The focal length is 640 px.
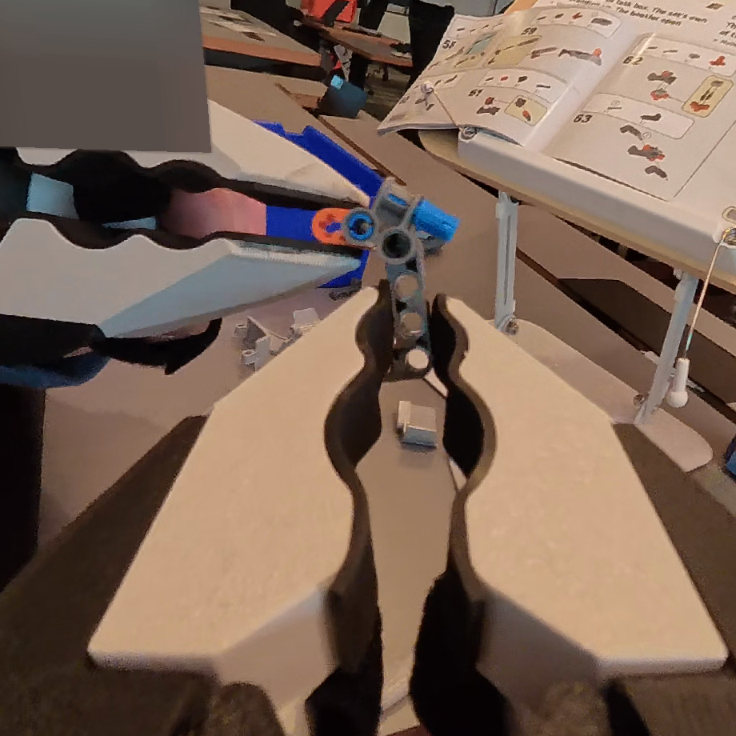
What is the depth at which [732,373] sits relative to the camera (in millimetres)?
598

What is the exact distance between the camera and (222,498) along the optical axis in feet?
0.270

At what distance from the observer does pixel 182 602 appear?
0.070 meters

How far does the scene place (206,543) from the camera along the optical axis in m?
0.077

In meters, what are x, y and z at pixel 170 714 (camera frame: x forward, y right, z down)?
(0.061, -0.018, 0.031)

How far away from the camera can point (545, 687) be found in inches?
2.70

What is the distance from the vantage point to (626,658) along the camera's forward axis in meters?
0.063

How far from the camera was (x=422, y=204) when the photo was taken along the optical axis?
0.425 ft

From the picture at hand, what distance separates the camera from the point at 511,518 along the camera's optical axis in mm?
78

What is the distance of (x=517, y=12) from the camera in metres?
0.486
